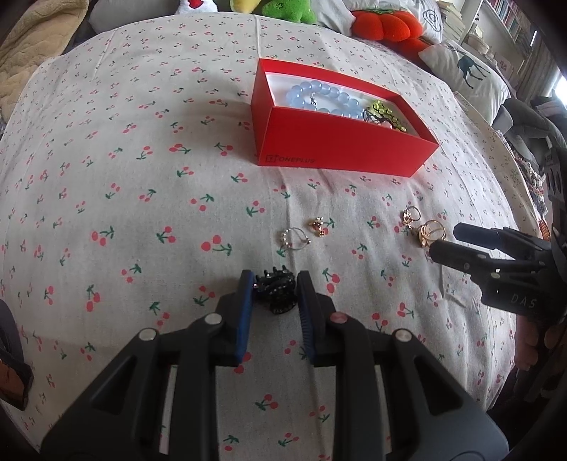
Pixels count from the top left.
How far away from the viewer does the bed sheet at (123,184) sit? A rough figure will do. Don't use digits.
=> thirteen centimetres
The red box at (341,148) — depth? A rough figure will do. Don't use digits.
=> sixteen centimetres
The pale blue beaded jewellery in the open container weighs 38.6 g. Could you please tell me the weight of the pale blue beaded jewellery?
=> 38.6 g
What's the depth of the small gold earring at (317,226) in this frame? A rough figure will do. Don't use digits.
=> fifteen centimetres
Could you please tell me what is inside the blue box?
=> The box is red; it holds beaded jewellery.
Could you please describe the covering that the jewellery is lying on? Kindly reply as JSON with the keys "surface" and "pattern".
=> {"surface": "white cloth", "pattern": "small red cherries with green leaves"}
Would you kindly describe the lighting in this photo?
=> The scene is lit by soft, fairly even light without harsh shadows.
